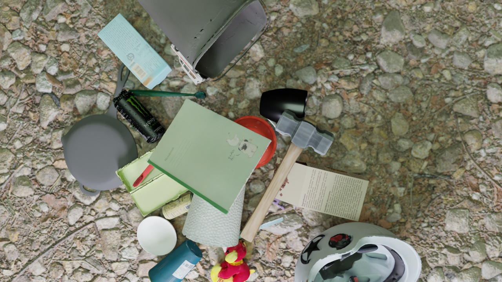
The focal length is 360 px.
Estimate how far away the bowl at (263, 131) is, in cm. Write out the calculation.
Opposite edges: (243, 116), (265, 164)
True size ≈ 12.6 cm
Size in the image = √((265 - 243)² + (164 - 116)²) = 53 px
Depth = focal length × true size / size in the image = 360 × 12.6 / 53 = 85.6 cm
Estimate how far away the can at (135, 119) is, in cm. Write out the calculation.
Opposite edges: (118, 95), (160, 138)
True size ≈ 14.4 cm
Size in the image = √((160 - 118)² + (138 - 95)²) = 60 px
Depth = focal length × true size / size in the image = 360 × 14.4 / 60 = 86.4 cm
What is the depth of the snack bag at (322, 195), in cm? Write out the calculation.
Opposite edges: (284, 181), (364, 200)
True size ≈ 19.0 cm
Size in the image = √((364 - 284)² + (200 - 181)²) = 82 px
Depth = focal length × true size / size in the image = 360 × 19.0 / 82 = 83.4 cm
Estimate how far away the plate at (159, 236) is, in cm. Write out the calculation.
Opposite edges: (136, 235), (176, 236)
True size ≈ 10.0 cm
Size in the image = √((176 - 136)² + (236 - 235)²) = 40 px
Depth = focal length × true size / size in the image = 360 × 10.0 / 40 = 90.0 cm
